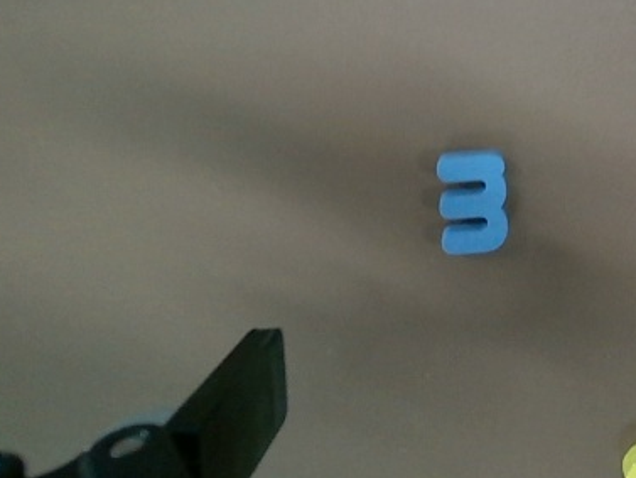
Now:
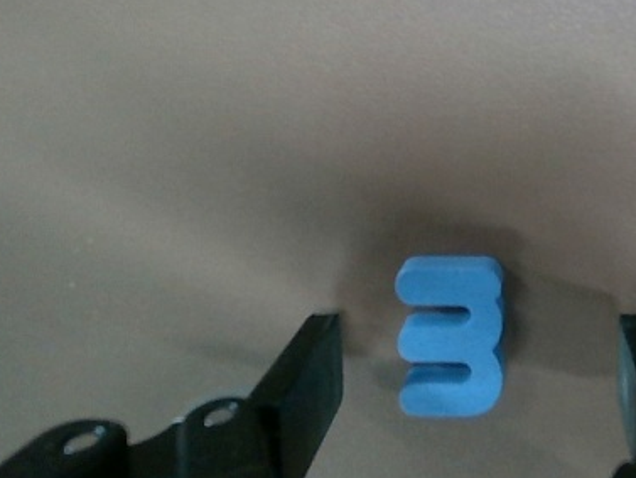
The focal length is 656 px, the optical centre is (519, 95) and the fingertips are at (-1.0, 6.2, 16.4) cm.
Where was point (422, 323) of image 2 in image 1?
[454, 194]
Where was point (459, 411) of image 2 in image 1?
[482, 248]
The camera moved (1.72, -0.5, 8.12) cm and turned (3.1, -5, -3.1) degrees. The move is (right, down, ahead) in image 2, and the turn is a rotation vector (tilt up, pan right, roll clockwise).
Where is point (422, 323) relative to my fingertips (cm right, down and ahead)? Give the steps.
Same point in image 1: (454, 194)
Lens distortion: small
Corrected for the turn = (454, 194) rotated by (-3.1, 5, 3.1) degrees = (505, 228)
Disparity in y = 228 - 323 = -95 px
Pixels from centre = 228 - 95 = 133 px
Depth = (focal length × move down - pixels from centre × move ahead) / disparity = (656 × (-0.5) - 133 × 8.12) / (-95) = (-328 - 1079.96) / (-95) = -1407.96 / (-95) = 14.8 cm
Right of the camera = (x - centre x) × depth / focal length = (422 - 519) × 14.8 / 656 = -2.2 cm
Down from the camera = (y - centre y) × depth / focal length = (323 - 95) × 14.8 / 656 = 5.1 cm
From the fingertips = (right, down, depth) - fingertips = (-2.2, 5.1, 14.8) - (-1.0, 6.2, 16.4) = (-1.2, -1.1, -1.6) cm
Between the fingers? maybe
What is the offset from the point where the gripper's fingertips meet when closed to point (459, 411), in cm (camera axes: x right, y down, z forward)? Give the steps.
Same point in image 1: (482, 248)
Lens distortion: small
Corrected for the turn = (482, 248) rotated by (-3.1, 5, 3.1) degrees = (530, 285)
Disparity in y = 285 - 411 = -126 px
Pixels from centre = 285 - 95 = 190 px
Depth = (focal length × move down - pixels from centre × move ahead) / disparity = (656 × (-0.5) - 190 × 8.12) / (-126) = (-328 - 1542.8) / (-126) = -1870.8 / (-126) = 14.8 cm
Right of the camera = (x - centre x) × depth / focal length = (459 - 519) × 14.8 / 656 = -1.4 cm
Down from the camera = (y - centre y) × depth / focal length = (411 - 95) × 14.8 / 656 = 7.1 cm
From the fingertips = (right, down, depth) - fingertips = (-1.4, 7.1, 14.8) - (-1.0, 6.2, 16.4) = (-0.4, 0.9, -1.6) cm
Between the fingers? yes
